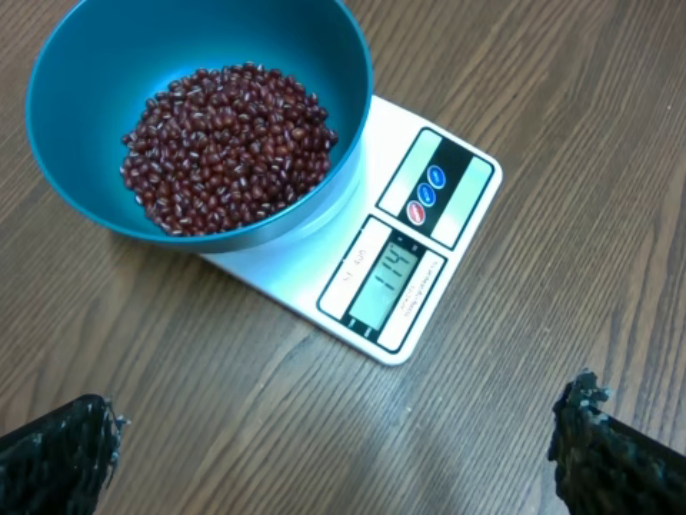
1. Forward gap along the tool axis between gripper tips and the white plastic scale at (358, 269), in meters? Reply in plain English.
Moving straight along its axis, the tool tip reaches the level of the white plastic scale at (358, 269) after 0.176 meters.
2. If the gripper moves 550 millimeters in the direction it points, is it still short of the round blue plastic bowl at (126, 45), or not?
No
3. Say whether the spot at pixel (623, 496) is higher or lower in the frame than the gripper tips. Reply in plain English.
In the frame, the spot at pixel (623, 496) appears lower than the gripper tips.
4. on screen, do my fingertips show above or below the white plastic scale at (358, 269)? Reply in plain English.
In the photo, the fingertips are below the white plastic scale at (358, 269).
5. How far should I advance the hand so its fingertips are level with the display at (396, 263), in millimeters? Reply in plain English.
Counting only the direction the gripper points, the display at (396, 263) is ahead of the jaw tips by 180 millimeters.
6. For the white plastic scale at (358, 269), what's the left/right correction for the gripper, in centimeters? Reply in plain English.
The arm's lateral step to align the jaws with the white plastic scale at (358, 269) is 1.1 centimeters to the right.
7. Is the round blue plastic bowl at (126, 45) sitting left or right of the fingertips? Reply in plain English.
With respect to the fingers, the round blue plastic bowl at (126, 45) is located on the left.
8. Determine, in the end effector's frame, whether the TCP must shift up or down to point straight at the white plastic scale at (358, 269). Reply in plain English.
In the gripper frame, pointing straight at the white plastic scale at (358, 269) requires the gripper to move down.
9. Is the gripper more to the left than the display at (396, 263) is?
Yes
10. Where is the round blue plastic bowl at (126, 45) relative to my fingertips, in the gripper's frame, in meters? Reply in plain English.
The fingertips will meet the round blue plastic bowl at (126, 45) after a gripper-frame move of 0.123 meters to the left, 0.066 meters up and 0.221 meters forward.
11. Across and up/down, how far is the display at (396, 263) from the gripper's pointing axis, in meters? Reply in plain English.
The sideways and vertical offset from the gripper's axis to the display at (396, 263) is 0.035 meters to the right and 0.054 meters down.
